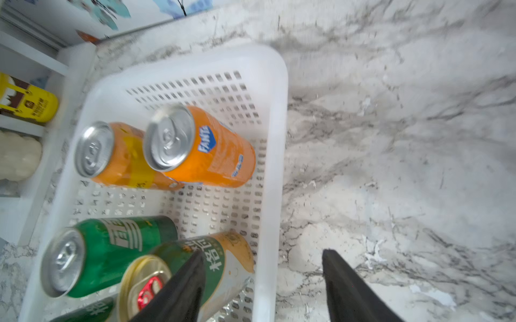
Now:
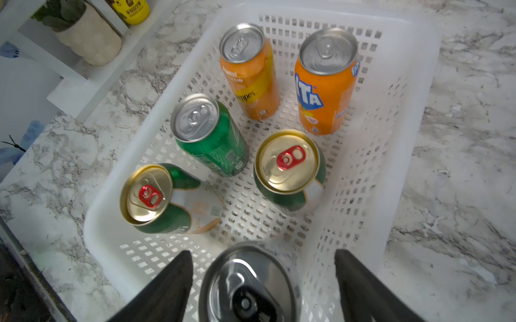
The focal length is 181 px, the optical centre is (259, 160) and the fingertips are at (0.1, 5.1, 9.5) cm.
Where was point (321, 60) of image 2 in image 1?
[166, 152]
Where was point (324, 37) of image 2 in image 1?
[163, 119]
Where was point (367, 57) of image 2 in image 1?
[244, 94]
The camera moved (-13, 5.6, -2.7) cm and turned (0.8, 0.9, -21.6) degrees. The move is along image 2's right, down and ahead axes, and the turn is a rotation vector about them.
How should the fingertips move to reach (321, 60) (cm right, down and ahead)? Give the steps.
In image 1: (166, 152)
Lens distortion: small
Without the rotation = (166, 152) rotated by (-0.8, -0.9, 21.6) degrees = (172, 120)
Disparity in x = 172 - 321 = -149 px
Pixels from centre = 172 - 259 = -87 px
Depth = (focal length * move right - pixels from centre * move ahead) / disparity = (181 * (-13) - (-87) * (-2.7)) / (-149) = (-2353 - 234.9) / (-149) = -2587.9 / (-149) = 17.4 cm
Right of the camera ~ 6.0 cm
Down from the camera ~ -9.0 cm
Offset = (right, down, depth) - fingertips = (6.0, -9.0, 17.4) - (0.1, 5.1, 9.5) = (5.9, -14.1, 7.9) cm
Between the fingers? no
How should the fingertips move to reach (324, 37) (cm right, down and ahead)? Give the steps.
In image 1: (163, 119)
Lens distortion: small
Without the rotation = (163, 119) rotated by (-0.8, -0.9, 21.6) degrees = (181, 88)
Disparity in x = 181 - 324 = -143 px
Pixels from centre = 181 - 259 = -78 px
Depth = (focal length * move right - pixels from centre * move ahead) / disparity = (181 * (-13) - (-78) * (-2.7)) / (-143) = (-2353 - 210.6) / (-143) = -2563.6 / (-143) = 17.9 cm
Right of the camera ~ 6.5 cm
Down from the camera ~ -11.4 cm
Offset = (right, down, depth) - fingertips = (6.5, -11.4, 17.9) - (0.1, 5.1, 9.5) = (6.4, -16.5, 8.4) cm
Between the fingers? no
